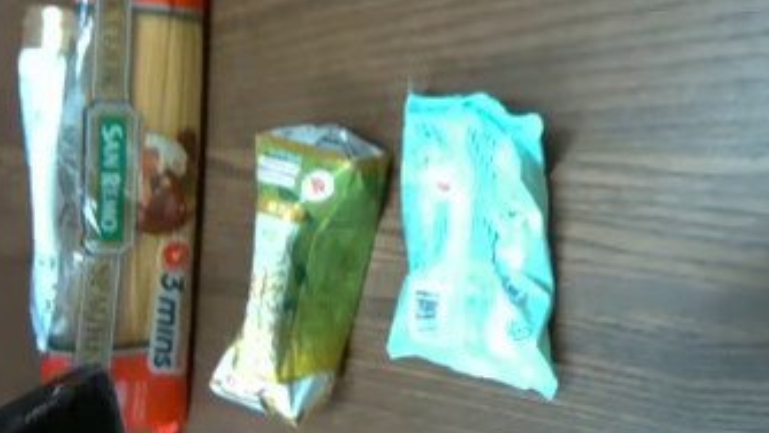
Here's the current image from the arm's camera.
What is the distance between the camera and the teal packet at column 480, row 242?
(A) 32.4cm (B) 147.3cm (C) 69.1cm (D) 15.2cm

A

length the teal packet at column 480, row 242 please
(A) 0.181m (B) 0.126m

B

